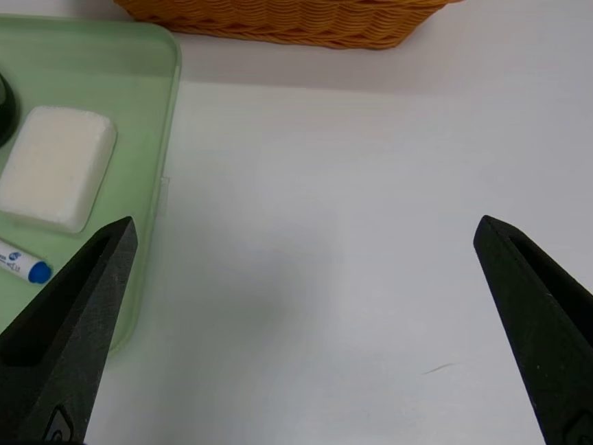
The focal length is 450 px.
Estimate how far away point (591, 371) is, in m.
0.073
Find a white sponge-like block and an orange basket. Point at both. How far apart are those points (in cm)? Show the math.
White sponge-like block: pixel (62, 150), depth ≈ 30.5 cm
Orange basket: pixel (327, 23), depth ≈ 32.7 cm
Difference in the image plane ≈ 21.0 cm
Depth difference = 32.7 - 30.5 = 2.2 cm
Total distance = √(difference in the image plane² + depth difference²) = √(21.0² + 2.2²) = 21.1 cm
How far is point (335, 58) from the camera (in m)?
0.359
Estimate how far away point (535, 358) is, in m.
0.090
